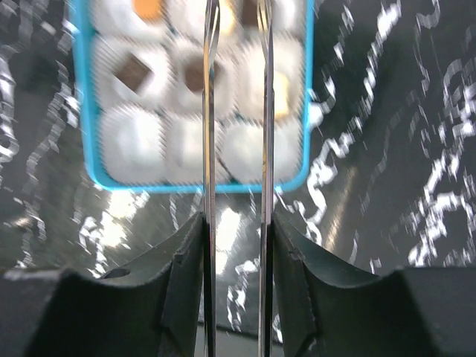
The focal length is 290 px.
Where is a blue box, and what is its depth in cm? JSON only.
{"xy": [85, 33], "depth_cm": 23.1}
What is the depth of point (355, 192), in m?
0.306
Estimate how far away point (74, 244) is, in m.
0.311
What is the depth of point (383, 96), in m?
0.289
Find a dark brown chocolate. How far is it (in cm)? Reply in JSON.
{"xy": [134, 72], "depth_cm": 26.9}
